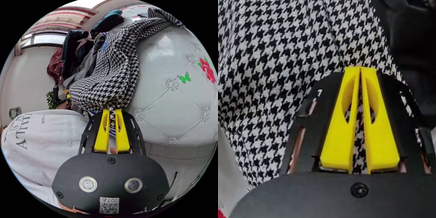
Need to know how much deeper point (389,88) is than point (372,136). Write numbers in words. two centimetres
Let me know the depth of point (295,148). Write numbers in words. eight centimetres
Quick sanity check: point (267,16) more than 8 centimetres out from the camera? yes
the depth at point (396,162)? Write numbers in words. six centimetres
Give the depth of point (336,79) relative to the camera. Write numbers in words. eleven centimetres
